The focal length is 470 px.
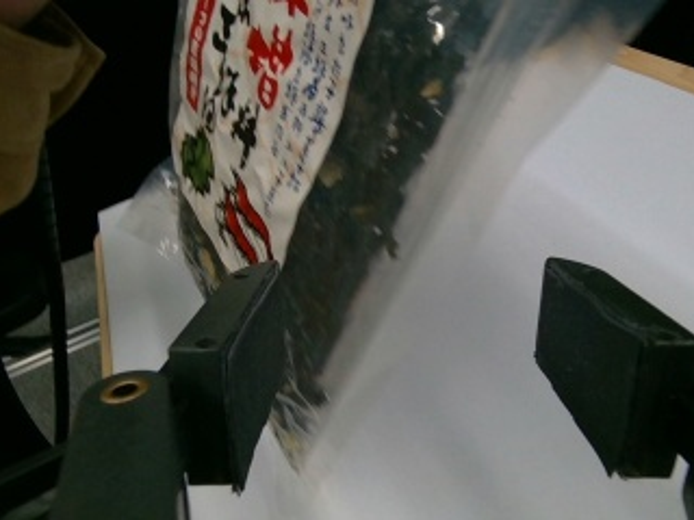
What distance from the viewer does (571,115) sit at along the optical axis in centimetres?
40.0

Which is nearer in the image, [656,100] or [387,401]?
[387,401]

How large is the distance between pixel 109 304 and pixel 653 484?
34.4 centimetres

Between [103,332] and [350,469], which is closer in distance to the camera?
[350,469]

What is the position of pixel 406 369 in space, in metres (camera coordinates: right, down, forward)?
(0.033, 0.060, 0.257)

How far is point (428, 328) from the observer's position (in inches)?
10.78

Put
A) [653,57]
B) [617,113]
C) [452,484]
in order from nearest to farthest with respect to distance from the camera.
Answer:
[452,484]
[617,113]
[653,57]

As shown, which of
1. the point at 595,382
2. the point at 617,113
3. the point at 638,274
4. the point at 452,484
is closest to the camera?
the point at 595,382

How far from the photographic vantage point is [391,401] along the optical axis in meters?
0.246

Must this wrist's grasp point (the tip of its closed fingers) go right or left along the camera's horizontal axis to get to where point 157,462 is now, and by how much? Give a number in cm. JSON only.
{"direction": "left", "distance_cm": 3.6}

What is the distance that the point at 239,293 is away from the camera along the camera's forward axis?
9.0cm

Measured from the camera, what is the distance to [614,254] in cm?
28.4

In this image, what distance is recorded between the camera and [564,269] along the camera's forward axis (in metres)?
0.092

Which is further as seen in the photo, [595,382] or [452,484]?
[452,484]

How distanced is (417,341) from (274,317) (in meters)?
0.184

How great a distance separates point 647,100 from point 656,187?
0.414ft

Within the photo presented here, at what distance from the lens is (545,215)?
0.316m

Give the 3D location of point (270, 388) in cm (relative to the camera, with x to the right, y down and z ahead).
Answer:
(-1.5, 2.5, 9.3)

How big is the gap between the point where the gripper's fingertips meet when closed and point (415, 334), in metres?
0.167

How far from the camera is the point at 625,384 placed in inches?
2.79

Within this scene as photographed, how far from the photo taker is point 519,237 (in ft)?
1.010

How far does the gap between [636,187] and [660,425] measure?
12.10 inches

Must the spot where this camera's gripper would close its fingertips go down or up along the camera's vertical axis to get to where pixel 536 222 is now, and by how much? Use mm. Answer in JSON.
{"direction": "up", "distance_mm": 32}

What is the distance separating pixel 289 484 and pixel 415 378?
82mm

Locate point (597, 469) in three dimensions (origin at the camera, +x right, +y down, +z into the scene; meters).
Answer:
(0.111, 0.093, 0.202)

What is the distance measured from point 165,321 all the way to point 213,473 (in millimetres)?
264

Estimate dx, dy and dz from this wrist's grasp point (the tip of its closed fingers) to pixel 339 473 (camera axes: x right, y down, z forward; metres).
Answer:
(-0.018, 0.096, 0.114)
